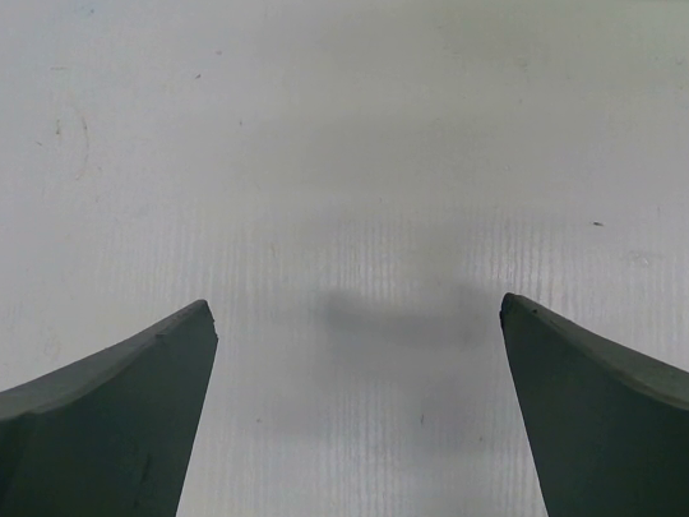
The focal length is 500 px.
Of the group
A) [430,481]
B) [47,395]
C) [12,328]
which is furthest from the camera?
[12,328]

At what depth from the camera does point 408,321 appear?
235mm

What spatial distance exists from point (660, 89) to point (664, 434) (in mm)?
214

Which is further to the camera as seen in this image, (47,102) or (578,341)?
(47,102)

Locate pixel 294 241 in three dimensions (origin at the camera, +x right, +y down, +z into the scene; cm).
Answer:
(-2.5, -0.8, 24.9)

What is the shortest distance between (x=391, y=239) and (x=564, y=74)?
0.116 meters

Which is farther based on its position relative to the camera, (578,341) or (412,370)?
(412,370)

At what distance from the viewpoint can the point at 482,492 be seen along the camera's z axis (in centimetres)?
22.3

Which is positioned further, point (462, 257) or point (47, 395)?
point (462, 257)

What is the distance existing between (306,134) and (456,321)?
0.119 meters

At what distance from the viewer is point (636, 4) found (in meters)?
0.229

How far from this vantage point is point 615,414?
0.081 meters

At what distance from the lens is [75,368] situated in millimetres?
96

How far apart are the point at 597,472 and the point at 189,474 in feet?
0.701

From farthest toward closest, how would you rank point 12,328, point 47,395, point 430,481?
point 12,328 → point 430,481 → point 47,395

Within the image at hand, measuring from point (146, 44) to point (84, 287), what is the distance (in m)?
0.139

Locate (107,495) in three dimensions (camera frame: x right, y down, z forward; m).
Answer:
(-0.042, 0.042, 0.089)

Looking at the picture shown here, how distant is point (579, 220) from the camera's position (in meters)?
0.225

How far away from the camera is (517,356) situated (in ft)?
0.440

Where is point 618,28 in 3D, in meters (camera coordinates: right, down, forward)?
(0.133, -0.111, 0.229)

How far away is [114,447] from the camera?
0.299 ft

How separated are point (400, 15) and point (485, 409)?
0.654ft

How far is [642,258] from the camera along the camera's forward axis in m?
0.219
